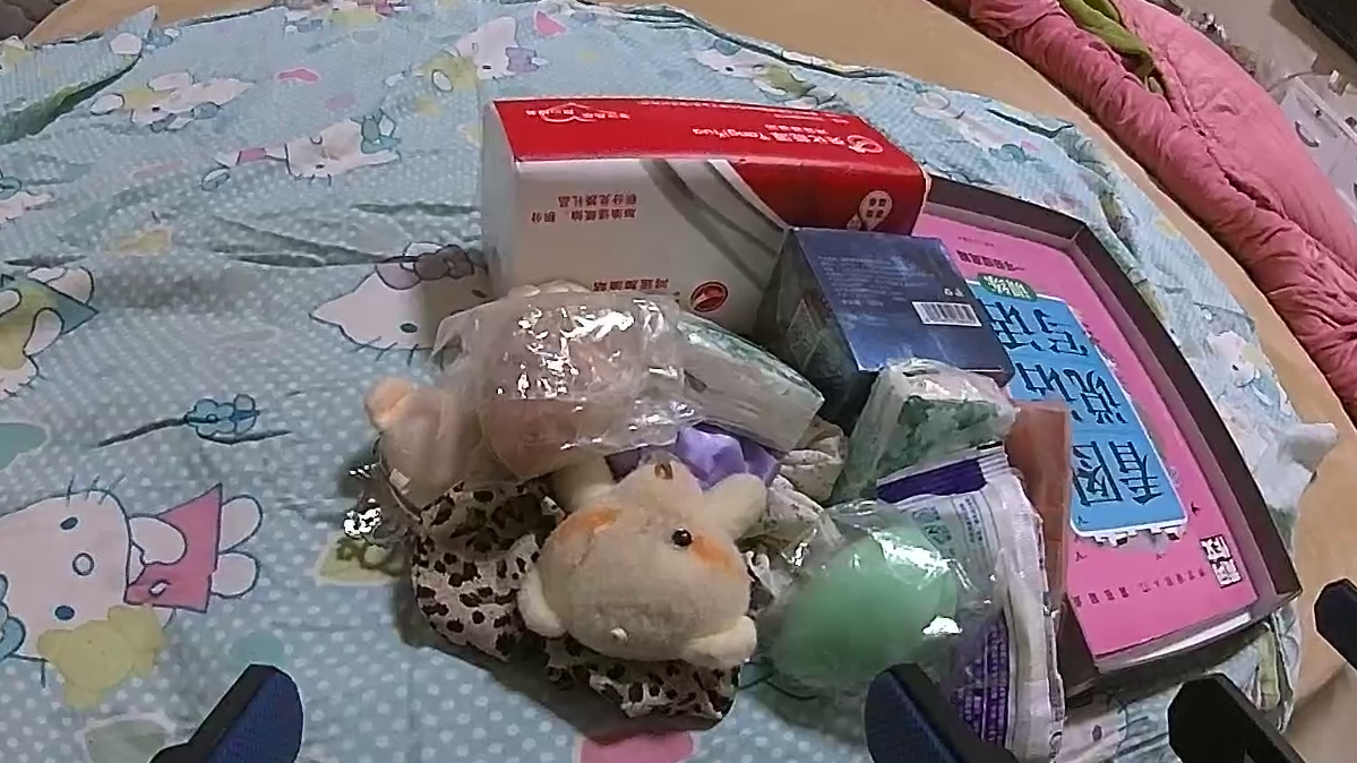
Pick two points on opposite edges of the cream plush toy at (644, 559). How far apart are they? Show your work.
Real size: about 5.3 cm
Opposite edges: (634, 660), (656, 454)
Apparent size = sqrt((656 - 634)^2 + (660 - 454)^2) = 207 px
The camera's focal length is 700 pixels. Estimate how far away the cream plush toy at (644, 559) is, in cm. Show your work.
Depth = focal length * real size / apparent size = 700 * 5.3 / 207 = 17.9 cm
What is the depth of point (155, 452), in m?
0.214
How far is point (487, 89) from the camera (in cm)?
40.3
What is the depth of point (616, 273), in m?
0.251
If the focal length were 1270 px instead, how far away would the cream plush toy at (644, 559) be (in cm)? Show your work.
Depth = focal length * real size / apparent size = 1270 * 5.3 / 207 = 32.5 cm
